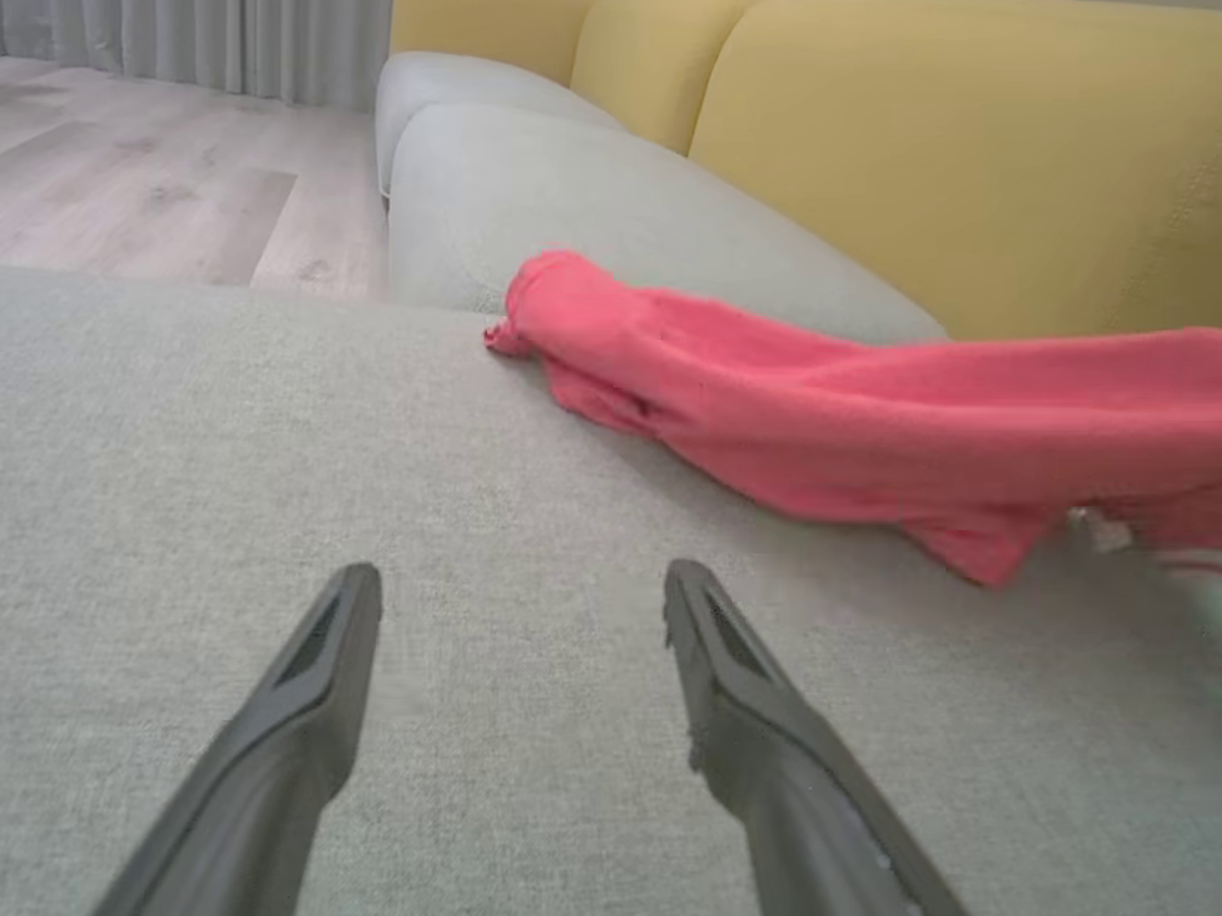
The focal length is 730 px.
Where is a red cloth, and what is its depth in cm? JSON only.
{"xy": [1221, 432], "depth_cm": 21.4}
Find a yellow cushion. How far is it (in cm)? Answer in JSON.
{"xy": [1089, 165], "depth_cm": 66.0}
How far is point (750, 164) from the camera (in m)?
1.273
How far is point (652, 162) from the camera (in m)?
1.147
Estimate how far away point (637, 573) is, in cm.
24.1
